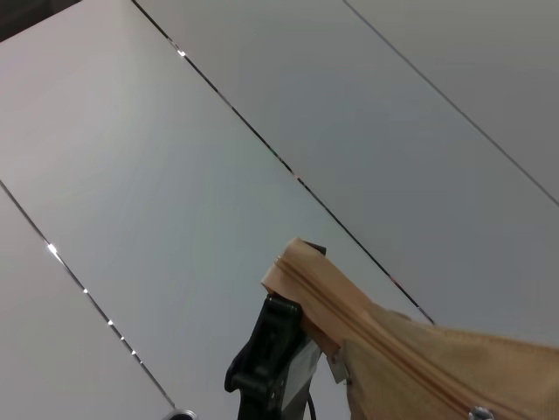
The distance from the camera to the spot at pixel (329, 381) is 84.2 cm.
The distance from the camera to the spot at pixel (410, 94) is 62.1 cm.
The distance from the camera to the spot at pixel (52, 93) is 96.2 cm.
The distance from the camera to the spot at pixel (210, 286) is 87.0 cm.
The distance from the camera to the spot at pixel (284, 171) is 95.8 cm.
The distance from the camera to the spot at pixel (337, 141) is 79.9 cm.
